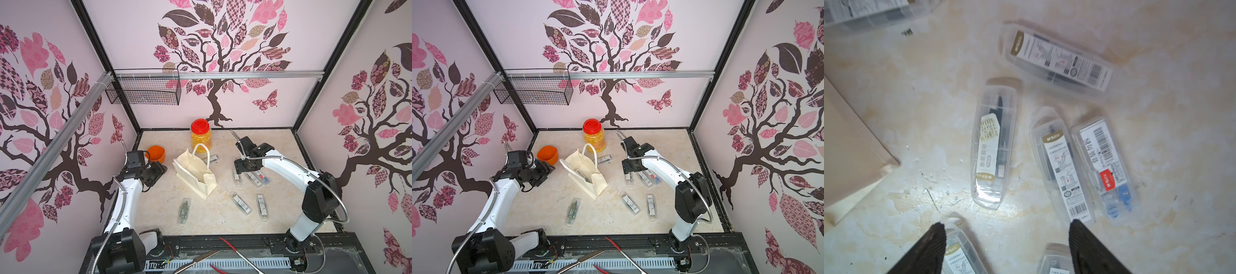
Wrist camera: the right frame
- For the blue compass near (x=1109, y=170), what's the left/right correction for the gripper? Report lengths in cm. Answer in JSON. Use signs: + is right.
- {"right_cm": 12.1}
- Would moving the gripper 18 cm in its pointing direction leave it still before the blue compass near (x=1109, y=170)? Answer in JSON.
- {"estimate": false}
